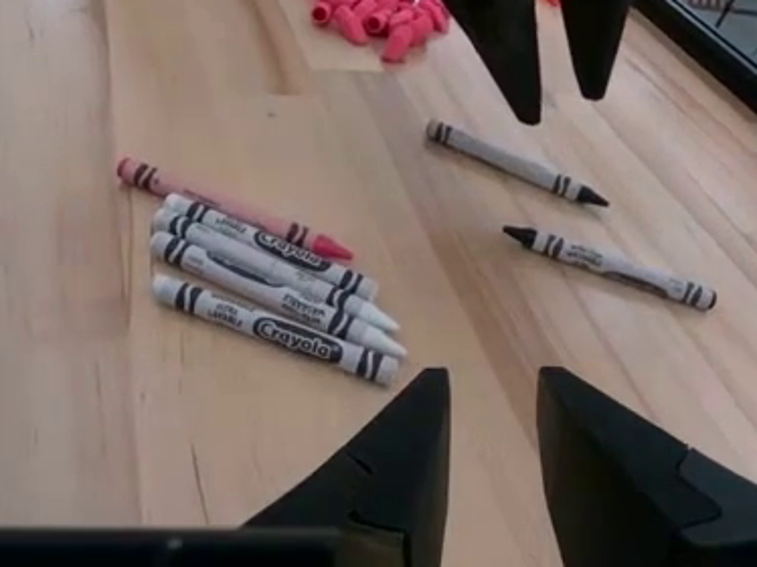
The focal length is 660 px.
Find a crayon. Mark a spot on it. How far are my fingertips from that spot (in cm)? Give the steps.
Where the fingertips would meet: at (501, 388), depth ≈ 10.9 cm
Crayon: at (502, 158), depth ≈ 30.6 cm
Ahead = object depth − fingertip depth = 30.6 − 10.9 = 19.7 cm
Right of the fingertips ≈ 2.0 cm
Down from the fingertips ≈ -7.3 cm
Straight-line distance = √(ahead² + right² + down²) = √(19.7² + 2.0² + (-7.3)²) = 21.1 cm
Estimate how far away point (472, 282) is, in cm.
24.8
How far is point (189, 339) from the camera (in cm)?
19.9
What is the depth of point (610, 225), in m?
0.299
